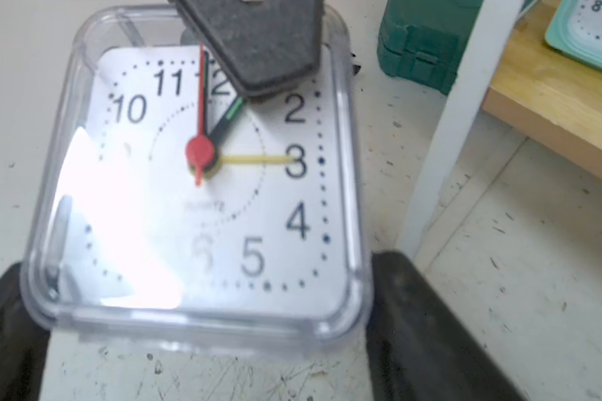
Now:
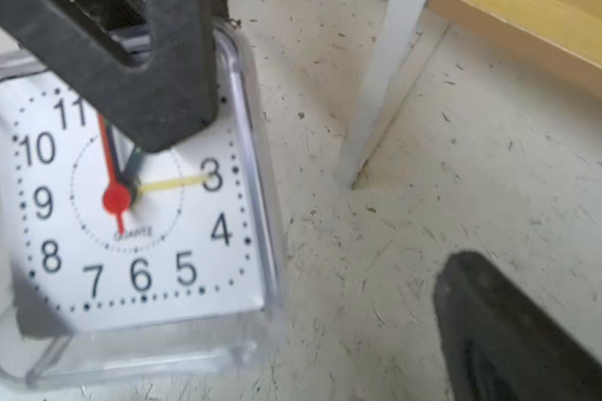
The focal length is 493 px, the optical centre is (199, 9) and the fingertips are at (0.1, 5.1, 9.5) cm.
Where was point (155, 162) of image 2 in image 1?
[240, 136]
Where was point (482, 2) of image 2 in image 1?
[537, 106]
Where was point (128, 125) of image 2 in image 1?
[234, 56]
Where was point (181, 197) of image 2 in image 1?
[261, 177]
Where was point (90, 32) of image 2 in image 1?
out of view
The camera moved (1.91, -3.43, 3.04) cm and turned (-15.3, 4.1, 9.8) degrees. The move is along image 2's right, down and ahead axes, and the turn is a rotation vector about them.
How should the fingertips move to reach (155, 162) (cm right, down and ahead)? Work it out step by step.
Match in image 1: (240, 136)
Lens distortion: small
Corrected for the turn = (240, 136) rotated by (15.3, -4.1, -9.8) degrees = (213, -4)
Shift in y = -4 - 162 = -166 px
Pixels from centre = -4 - 9 = -13 px
Depth = (focal length * move down - pixels from centre * move ahead) / shift = (493 * (-3.43) - (-13) * 3.04) / (-166) = (-1690.99 - (-39.52)) / (-166) = -1651.47 / (-166) = 9.9 cm
Right of the camera ~ -0.9 cm
Down from the camera ~ 2.9 cm
Offset = (right, down, depth) - fingertips = (-0.9, 2.9, 9.9) - (0.1, 5.1, 9.5) = (-1.0, -2.2, 0.4) cm
Between the fingers? maybe
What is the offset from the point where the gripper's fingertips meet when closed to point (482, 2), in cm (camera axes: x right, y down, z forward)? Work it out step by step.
Match in image 1: (537, 106)
Lens distortion: small, but non-square pixels can throw off triangulation
Estimated depth ~ 16.2 cm
Right of the camera = (x - centre x) * depth / focal length = (482 - 199) * 16.2 / 493 = 9.3 cm
Down from the camera = (y - centre y) * depth / focal length = (2 - 9) * 16.2 / 493 = -0.2 cm
Offset = (right, down, depth) - fingertips = (9.3, -0.2, 16.2) - (0.1, 5.1, 9.5) = (9.2, -5.3, 6.7) cm
Between the fingers? no
